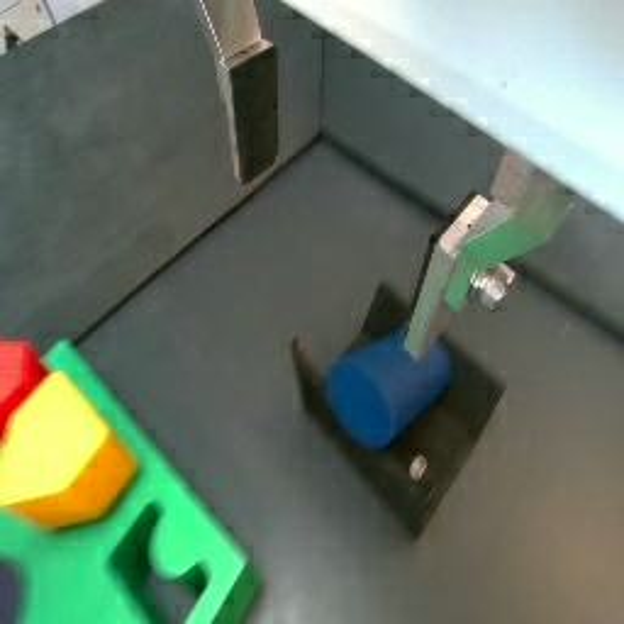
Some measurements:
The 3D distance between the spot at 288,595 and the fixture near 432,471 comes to 0.126 m.
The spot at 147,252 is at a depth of 0.420 m.
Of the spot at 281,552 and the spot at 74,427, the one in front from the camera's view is the spot at 74,427.
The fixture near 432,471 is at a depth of 0.290 m.
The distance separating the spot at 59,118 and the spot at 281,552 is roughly 0.378 m.
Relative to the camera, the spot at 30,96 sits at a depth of 0.372 m.
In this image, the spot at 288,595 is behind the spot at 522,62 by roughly 0.205 m.
